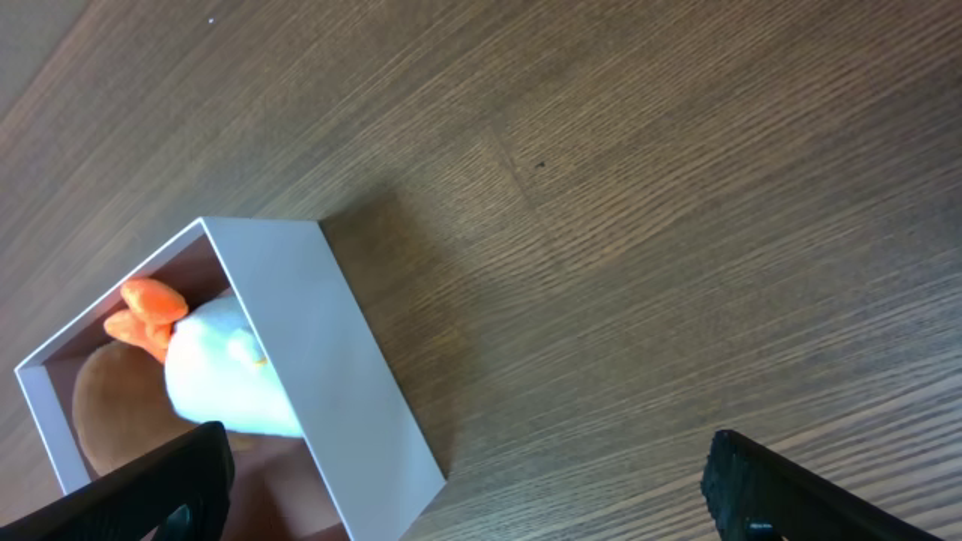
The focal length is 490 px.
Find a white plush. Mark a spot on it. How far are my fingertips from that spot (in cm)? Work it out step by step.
Where the fingertips would meet: at (475, 447), depth ≈ 9.5 cm
White plush: at (226, 389), depth ≈ 27.9 cm
Forward = object depth - fingertip depth = 27.9 - 9.5 = 18.4 cm
Right of the fingertips ≈ -14.4 cm
Down from the fingertips ≈ 3.5 cm
Distance = √(forward² + right² + down²) = √(18.4² + (-14.4)² + 3.5²) = 23.6 cm
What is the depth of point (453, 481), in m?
0.307
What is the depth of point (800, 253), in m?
0.235
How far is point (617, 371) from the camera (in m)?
0.268
